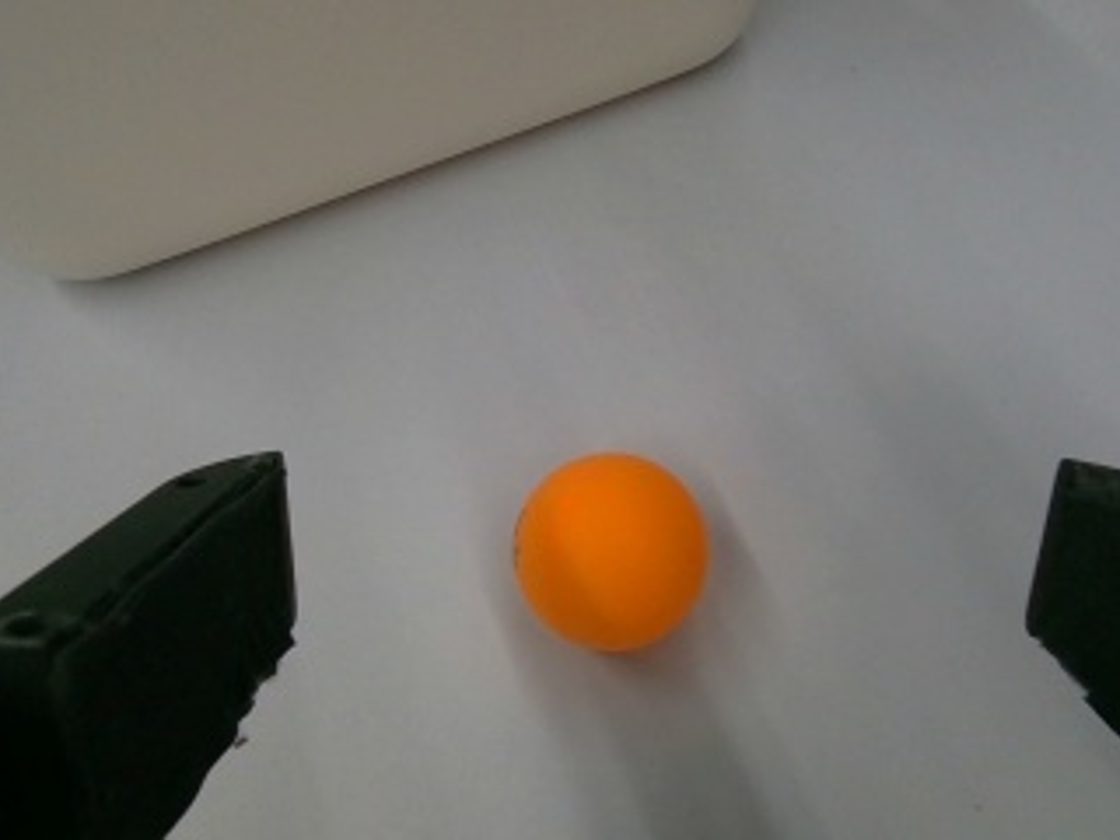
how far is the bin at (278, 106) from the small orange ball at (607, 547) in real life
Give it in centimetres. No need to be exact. About 14 centimetres.
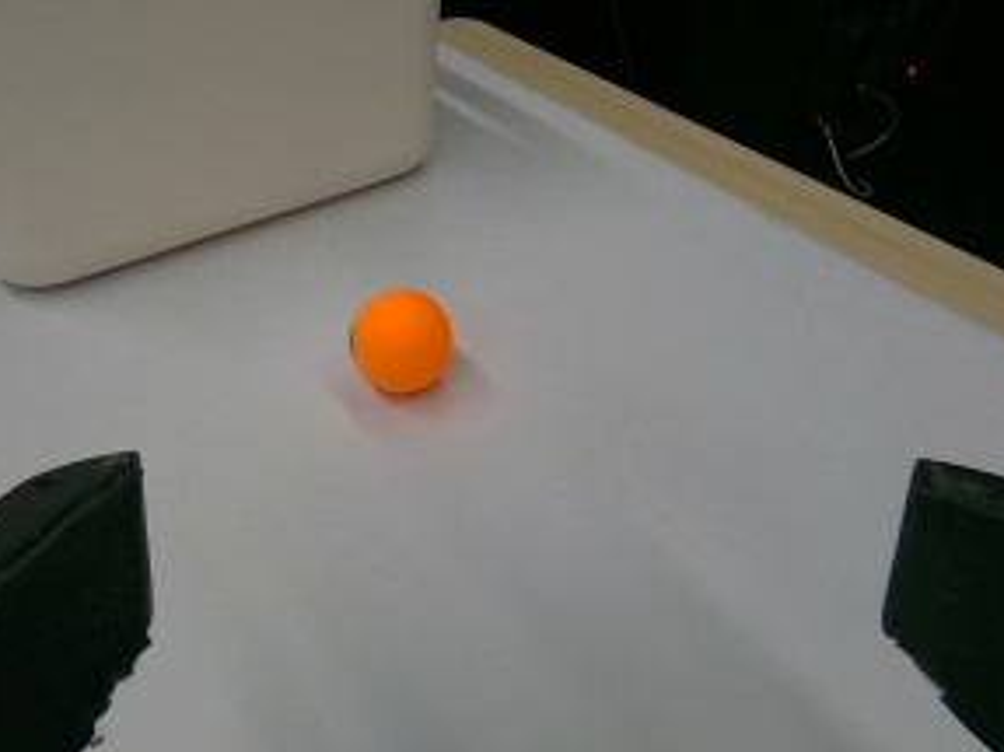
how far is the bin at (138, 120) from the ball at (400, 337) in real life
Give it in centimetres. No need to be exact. About 15 centimetres.
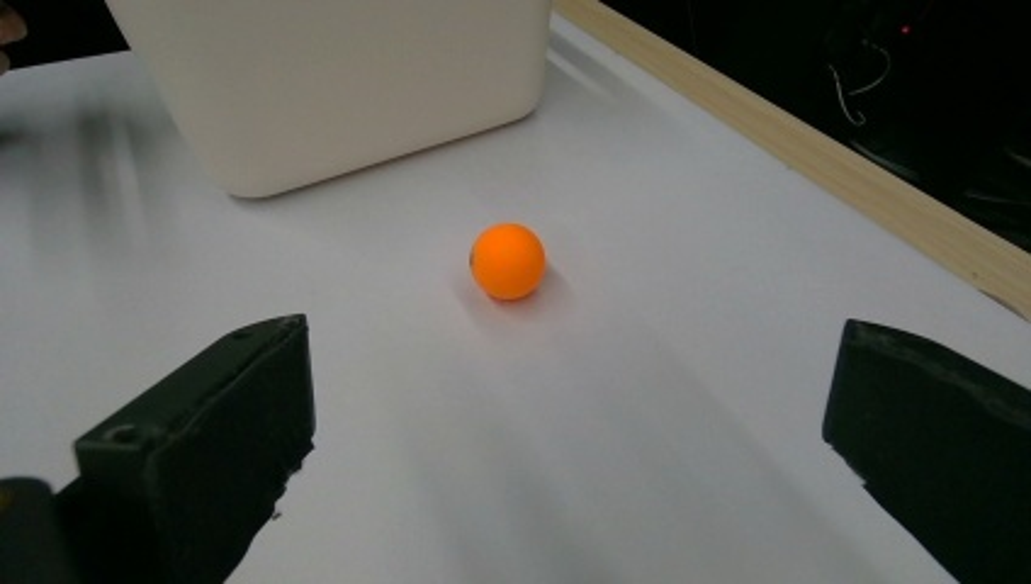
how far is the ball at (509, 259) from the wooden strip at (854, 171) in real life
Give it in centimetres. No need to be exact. About 29 centimetres.
